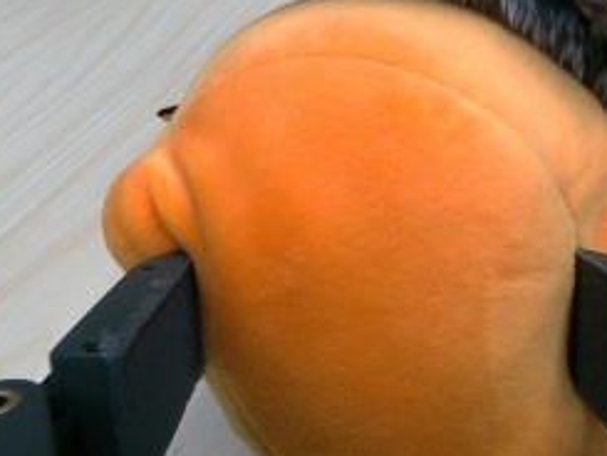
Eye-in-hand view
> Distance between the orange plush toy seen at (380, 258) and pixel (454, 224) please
0.012 meters.
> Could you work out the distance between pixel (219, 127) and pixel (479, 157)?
0.041 meters.
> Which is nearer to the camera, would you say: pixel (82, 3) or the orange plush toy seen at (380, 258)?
The orange plush toy seen at (380, 258).
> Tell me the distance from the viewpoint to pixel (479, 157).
0.075 meters.
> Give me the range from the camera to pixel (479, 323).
0.077 meters.
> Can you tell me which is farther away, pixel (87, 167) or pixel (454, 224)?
Pixel (87, 167).
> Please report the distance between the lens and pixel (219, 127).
0.088 meters.
